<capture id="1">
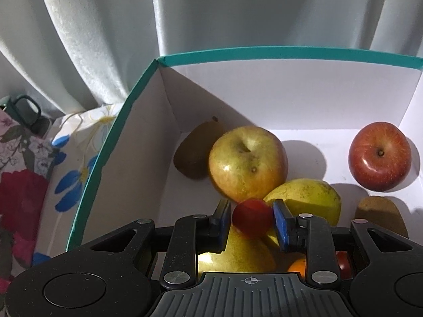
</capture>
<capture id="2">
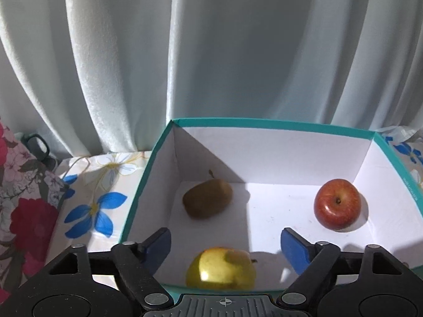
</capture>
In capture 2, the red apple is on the right.
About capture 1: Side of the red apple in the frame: right.
